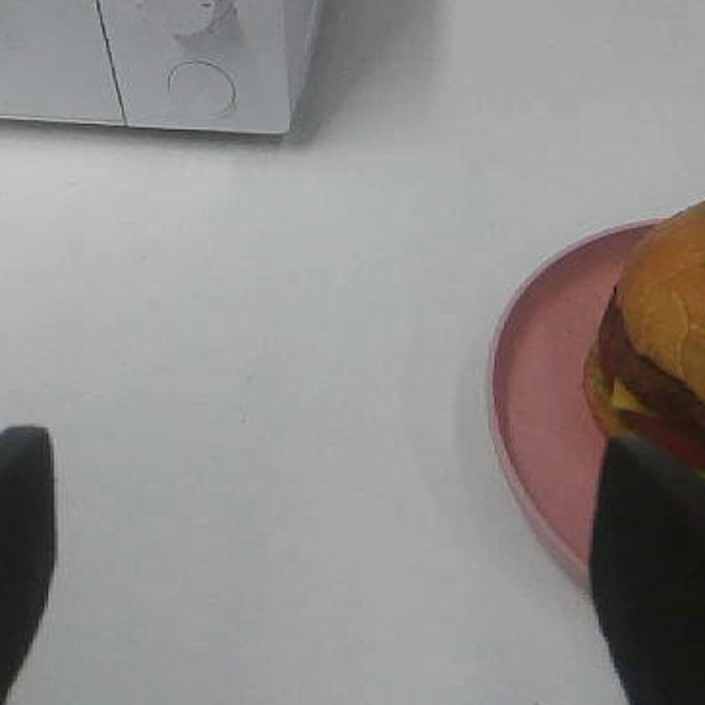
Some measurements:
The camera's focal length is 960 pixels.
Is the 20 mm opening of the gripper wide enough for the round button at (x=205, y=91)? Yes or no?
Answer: No
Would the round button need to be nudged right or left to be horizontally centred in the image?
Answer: right
